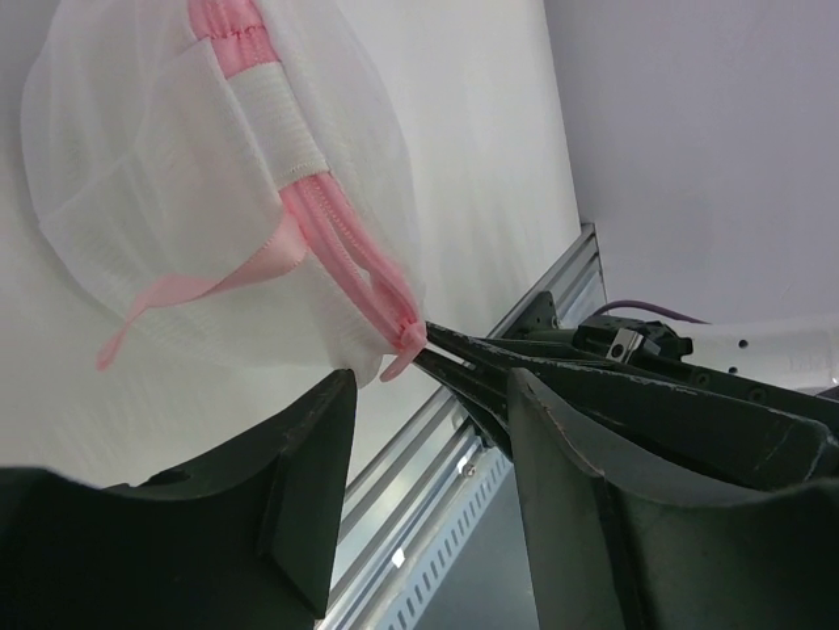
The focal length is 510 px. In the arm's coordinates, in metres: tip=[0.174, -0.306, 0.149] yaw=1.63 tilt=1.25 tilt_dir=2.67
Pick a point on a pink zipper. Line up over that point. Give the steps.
Pink zipper: pixel (321, 223)
Going straight down, the gripper lands at: (176, 375)
Offset right in the picture: about -0.040 m, after correcting for the viewing angle (in raw pixels, the point is right of the landing spot)
Offset up in the picture: about 0.039 m
Picture right, in the arm's axes = (cos(yaw), sin(yaw)) = (cos(1.63), sin(1.63)) = (-0.059, 0.998)
Picture up, in the arm's axes = (-sin(yaw), cos(yaw)) = (-0.998, -0.059)
Move = offset right * picture right + offset up * picture up = -0.040 * (-0.059, 0.998) + 0.039 * (-0.998, -0.059) = (-0.037, -0.042) m
New position = tip + move = (0.174, -0.306) + (-0.037, -0.042) = (0.137, -0.348) m
Distance to move = sqrt((-0.037)^2 + (-0.042)^2) = 0.056 m
Already lined up (within 0.02 m)? 0.056 >= 0.02, so no
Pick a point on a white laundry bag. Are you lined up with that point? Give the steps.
White laundry bag: pixel (216, 156)
Going straight down, the gripper lands at: (176, 375)
Offset right in the picture: about -0.059 m, after correcting for the viewing angle (in raw pixels, the point is right of the landing spot)
Offset up in the picture: about 0.053 m
Picture right, in the arm's axes = (cos(yaw), sin(yaw)) = (cos(1.63), sin(1.63)) = (-0.059, 0.998)
Picture up, in the arm's axes = (-sin(yaw), cos(yaw)) = (-0.998, -0.059)
Move = offset right * picture right + offset up * picture up = -0.059 * (-0.059, 0.998) + 0.053 * (-0.998, -0.059) = (-0.049, -0.062) m
New position = tip + move = (0.174, -0.306) + (-0.049, -0.062) = (0.125, -0.368) m
Distance to move = sqrt((-0.049)^2 + (-0.062)^2) = 0.079 m
Lined up (within 0.02 m)? 0.079 >= 0.02, so no
